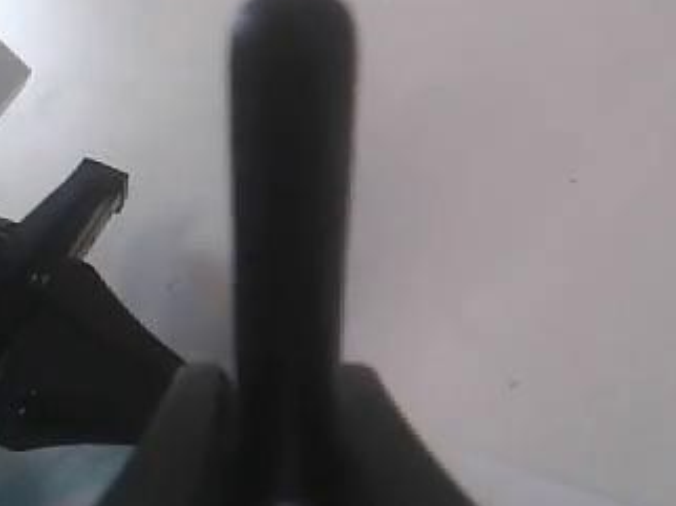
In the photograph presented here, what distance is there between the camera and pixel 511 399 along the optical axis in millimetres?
318

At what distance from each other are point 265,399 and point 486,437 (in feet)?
0.73

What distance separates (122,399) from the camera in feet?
1.07

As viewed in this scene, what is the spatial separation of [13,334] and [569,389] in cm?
17.0

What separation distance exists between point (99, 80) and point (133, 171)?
65 mm

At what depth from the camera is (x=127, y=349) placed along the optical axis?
32.9cm

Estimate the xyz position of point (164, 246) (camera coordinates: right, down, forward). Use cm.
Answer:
(-6.9, -0.2, 41.0)

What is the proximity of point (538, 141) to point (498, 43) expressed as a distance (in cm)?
4.8

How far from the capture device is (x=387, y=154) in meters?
0.38

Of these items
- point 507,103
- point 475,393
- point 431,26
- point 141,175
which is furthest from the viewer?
point 141,175

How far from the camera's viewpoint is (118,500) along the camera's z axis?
90 mm

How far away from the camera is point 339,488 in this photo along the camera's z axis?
3.90 inches

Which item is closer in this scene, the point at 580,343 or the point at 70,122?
the point at 580,343

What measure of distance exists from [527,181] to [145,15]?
224 mm

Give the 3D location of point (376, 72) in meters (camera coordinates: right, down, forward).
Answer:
(0.015, -0.070, 0.401)

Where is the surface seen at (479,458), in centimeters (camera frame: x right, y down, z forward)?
(4.1, 6.0, 31.5)

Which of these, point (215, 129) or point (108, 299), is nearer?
point (108, 299)

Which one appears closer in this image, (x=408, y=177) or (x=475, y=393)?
(x=475, y=393)

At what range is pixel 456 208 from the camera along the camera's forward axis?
0.36m

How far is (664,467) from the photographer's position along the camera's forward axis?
11.47 inches

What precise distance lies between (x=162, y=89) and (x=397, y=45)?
4.48 inches

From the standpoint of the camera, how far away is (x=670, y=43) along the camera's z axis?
1.142 ft

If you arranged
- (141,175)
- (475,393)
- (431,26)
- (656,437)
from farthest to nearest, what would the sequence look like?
(141,175) → (431,26) → (475,393) → (656,437)
